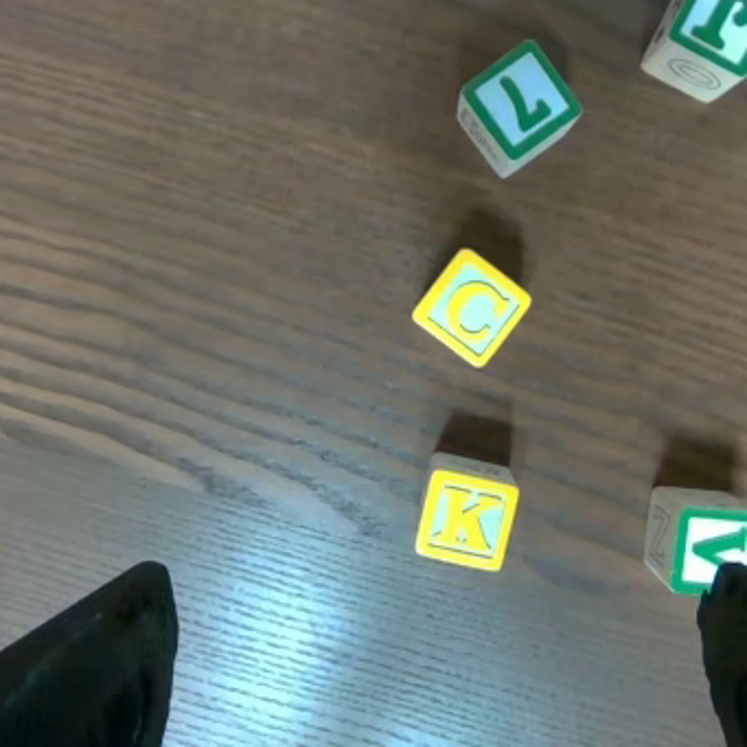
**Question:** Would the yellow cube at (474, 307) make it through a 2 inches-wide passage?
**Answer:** yes

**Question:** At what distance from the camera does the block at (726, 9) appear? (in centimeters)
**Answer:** 23.4 centimeters

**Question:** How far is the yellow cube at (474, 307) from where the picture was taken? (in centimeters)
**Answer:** 23.7 centimeters

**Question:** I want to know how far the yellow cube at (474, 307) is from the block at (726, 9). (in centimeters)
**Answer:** 12.9 centimeters

